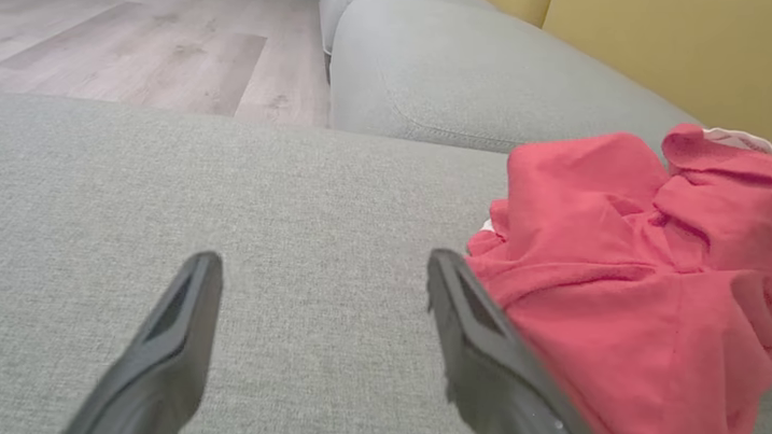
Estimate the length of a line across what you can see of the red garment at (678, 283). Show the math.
Actual size ≈ 13.8 cm
Endpoints: (550, 144), (771, 383)
Size in the image = √((771 − 550)² + (383 − 144)²) = 326 px
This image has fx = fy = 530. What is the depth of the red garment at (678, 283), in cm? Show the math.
Distance = focal length × actual size / size in the image = 530 × 13.8 / 326 = 22.4 cm
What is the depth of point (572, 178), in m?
0.26
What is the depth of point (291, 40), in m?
2.35
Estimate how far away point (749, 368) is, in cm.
19.5
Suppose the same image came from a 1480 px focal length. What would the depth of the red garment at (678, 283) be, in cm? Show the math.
Distance = focal length × actual size / size in the image = 1480 × 13.8 / 326 = 62.7 cm
